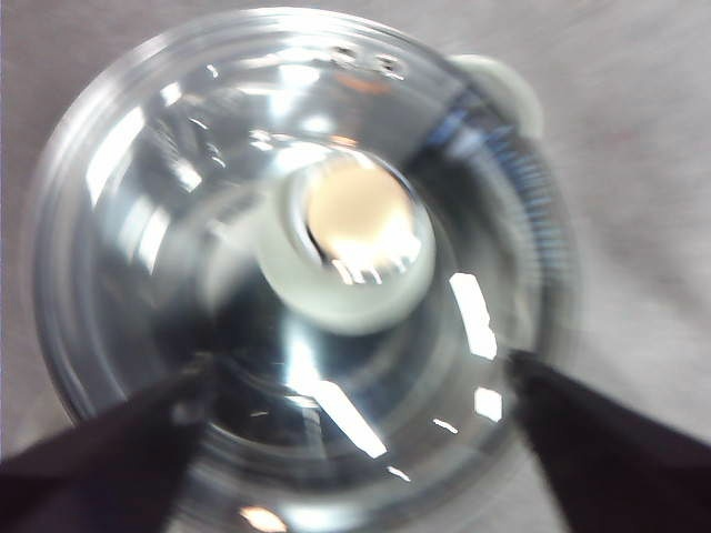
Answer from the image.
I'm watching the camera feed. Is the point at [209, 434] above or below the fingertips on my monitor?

below

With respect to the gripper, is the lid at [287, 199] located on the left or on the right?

left

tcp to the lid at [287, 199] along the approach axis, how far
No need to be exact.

6 cm

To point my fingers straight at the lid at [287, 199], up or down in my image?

up

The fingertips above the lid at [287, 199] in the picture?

no

